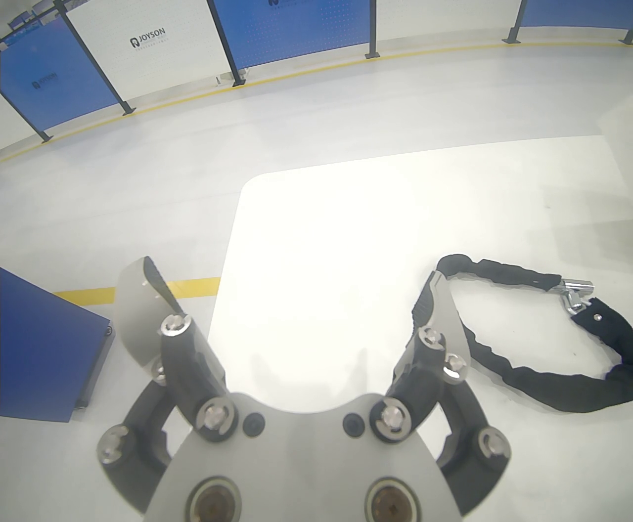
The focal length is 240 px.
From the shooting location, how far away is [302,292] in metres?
0.33

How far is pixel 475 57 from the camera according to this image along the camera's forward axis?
1.99 m

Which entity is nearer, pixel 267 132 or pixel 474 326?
pixel 474 326

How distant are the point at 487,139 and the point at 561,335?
1.61 meters

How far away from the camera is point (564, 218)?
1.082 ft

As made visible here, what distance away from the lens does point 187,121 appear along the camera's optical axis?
213.2 cm

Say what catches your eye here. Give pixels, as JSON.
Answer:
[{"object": "chain lock", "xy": [498, 271]}]

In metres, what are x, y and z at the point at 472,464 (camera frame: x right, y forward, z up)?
(0.046, 0.061, -0.058)

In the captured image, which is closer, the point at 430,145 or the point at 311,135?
the point at 430,145

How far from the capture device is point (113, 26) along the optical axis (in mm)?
1824

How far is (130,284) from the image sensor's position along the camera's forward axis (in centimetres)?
8.9

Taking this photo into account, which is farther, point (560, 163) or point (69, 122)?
point (69, 122)

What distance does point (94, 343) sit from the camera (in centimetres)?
93.2

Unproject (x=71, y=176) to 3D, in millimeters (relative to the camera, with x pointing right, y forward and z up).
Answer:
(-2063, 1931, 737)

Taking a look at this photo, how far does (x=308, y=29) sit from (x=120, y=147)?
2072mm

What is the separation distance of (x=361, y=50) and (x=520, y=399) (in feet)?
10.15

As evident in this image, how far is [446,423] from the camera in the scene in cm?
21.9

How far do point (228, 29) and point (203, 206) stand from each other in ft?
6.43
